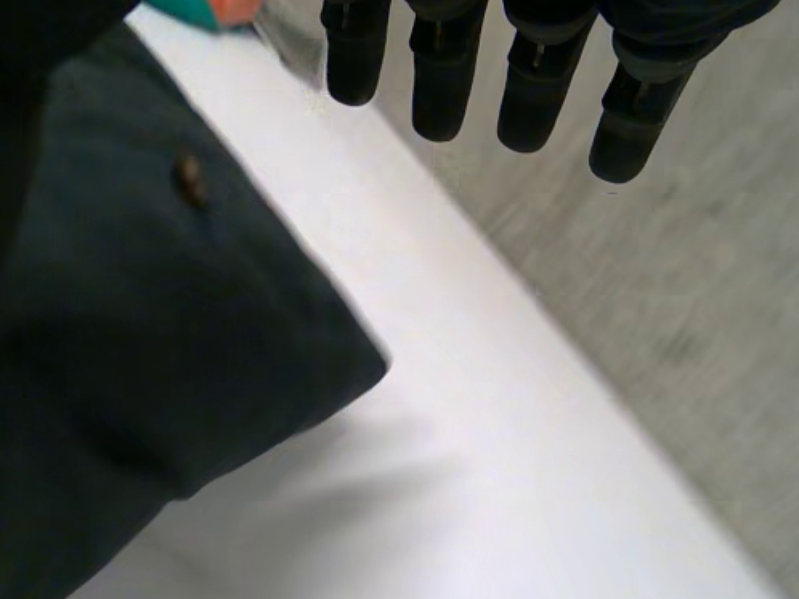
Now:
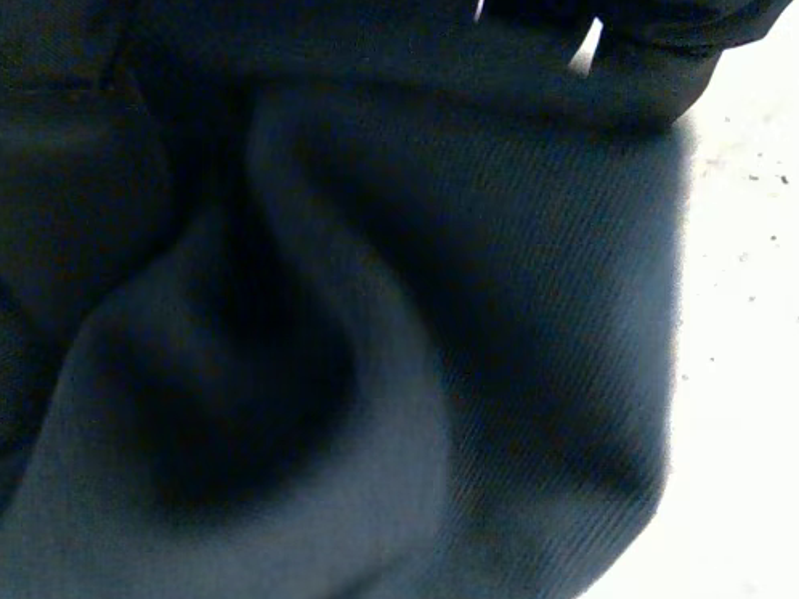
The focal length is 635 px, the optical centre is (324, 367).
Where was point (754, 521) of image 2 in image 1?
out of view
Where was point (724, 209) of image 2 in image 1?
out of view
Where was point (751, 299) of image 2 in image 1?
out of view
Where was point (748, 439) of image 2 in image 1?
out of view
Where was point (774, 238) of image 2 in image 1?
out of view
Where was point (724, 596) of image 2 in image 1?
out of view
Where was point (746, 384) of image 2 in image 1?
out of view
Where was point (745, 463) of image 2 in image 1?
out of view
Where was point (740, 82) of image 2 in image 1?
out of view
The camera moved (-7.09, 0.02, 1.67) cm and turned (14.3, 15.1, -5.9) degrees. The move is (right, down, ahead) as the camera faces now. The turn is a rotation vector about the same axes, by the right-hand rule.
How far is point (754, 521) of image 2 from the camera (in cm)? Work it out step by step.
Match in image 1: out of view, so can't triangulate
Depth by eye ≈ 51.4 cm
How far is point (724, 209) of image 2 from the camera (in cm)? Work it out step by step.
Match in image 1: out of view, so can't triangulate
Depth by eye ≈ 57.8 cm
